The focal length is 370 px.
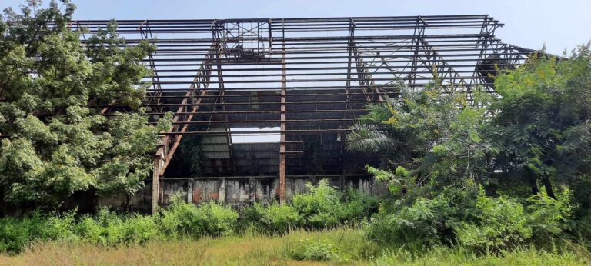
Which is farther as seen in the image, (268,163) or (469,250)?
(268,163)

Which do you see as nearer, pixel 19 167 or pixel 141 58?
pixel 19 167

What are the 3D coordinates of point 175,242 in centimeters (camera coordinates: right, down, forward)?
(-321, 295, 1006)

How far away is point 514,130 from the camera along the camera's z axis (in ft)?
29.5

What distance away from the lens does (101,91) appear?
536 inches

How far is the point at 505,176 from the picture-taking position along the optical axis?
30.7 feet

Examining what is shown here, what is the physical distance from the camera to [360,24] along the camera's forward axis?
2131 cm

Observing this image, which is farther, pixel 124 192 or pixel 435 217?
pixel 124 192

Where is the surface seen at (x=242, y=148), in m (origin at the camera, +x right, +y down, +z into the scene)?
(-2.68, 0.79, 18.78)

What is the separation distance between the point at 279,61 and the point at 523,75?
1205cm

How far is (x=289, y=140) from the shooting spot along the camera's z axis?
18.9 metres

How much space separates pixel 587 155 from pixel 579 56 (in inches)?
92.5

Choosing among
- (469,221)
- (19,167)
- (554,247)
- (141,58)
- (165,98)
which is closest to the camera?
(554,247)

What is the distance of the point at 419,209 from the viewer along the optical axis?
328 inches

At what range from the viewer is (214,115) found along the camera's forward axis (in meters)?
19.2

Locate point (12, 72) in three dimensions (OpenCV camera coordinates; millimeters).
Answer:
(-9176, -1960, 12156)

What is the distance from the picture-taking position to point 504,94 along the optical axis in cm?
962

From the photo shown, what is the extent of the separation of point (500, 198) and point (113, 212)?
1119 centimetres

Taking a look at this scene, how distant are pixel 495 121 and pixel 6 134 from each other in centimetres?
1466

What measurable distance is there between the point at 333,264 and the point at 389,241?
72.9 inches

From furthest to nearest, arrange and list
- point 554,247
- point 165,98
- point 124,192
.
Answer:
point 165,98 → point 124,192 → point 554,247

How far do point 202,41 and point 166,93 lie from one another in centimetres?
414

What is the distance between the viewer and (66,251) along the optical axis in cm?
759
